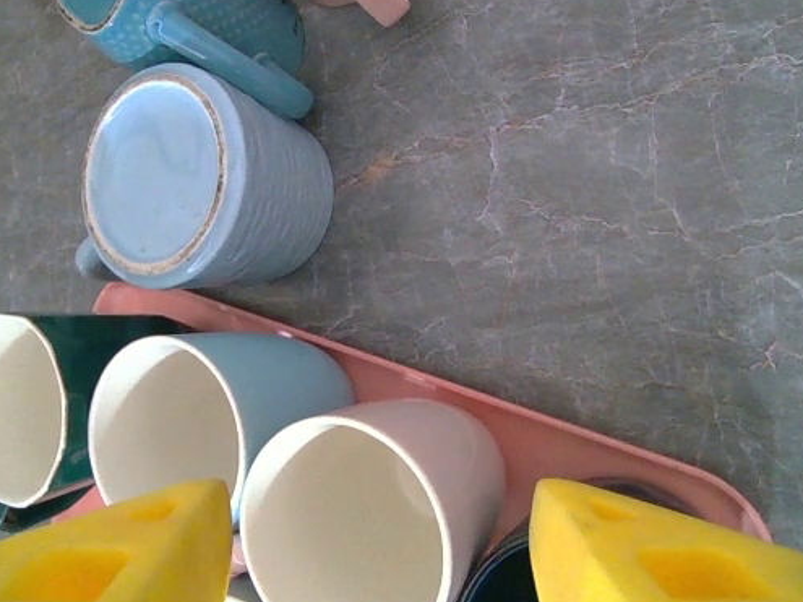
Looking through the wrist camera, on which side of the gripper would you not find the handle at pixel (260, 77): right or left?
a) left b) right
b)
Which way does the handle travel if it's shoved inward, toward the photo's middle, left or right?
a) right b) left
a)
